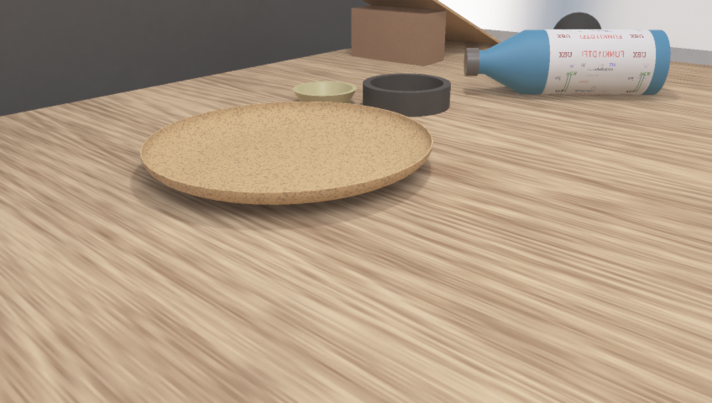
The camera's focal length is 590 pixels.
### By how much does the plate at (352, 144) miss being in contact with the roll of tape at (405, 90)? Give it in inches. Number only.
1.9

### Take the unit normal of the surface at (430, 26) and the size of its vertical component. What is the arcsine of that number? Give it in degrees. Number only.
0

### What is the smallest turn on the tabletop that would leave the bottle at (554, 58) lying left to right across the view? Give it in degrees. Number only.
3

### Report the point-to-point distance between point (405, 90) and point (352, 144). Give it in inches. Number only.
7.4

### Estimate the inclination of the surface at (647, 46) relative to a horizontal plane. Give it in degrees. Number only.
51

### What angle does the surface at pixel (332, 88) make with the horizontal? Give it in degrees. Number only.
60

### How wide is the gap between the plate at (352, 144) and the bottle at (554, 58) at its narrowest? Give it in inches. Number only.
6.3

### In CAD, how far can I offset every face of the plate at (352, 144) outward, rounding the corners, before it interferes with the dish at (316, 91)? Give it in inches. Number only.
1.5

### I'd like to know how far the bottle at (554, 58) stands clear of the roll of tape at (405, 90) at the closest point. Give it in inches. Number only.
1.3

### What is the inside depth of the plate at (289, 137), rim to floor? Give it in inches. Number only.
0.7

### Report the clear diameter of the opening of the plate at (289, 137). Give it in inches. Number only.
8.5

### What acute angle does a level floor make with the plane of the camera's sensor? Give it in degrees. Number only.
66

